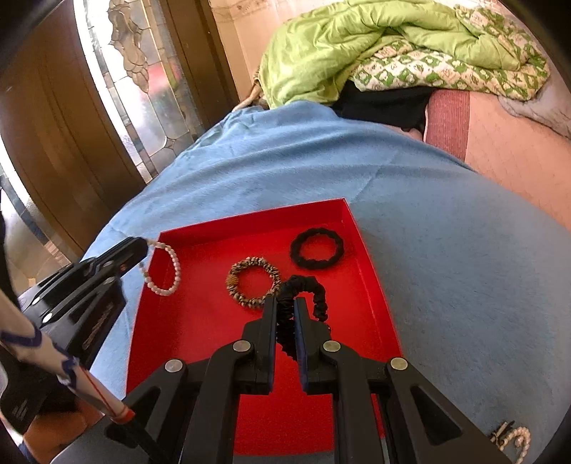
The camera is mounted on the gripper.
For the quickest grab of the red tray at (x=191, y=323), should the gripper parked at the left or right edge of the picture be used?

left

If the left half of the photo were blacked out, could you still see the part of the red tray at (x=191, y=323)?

no

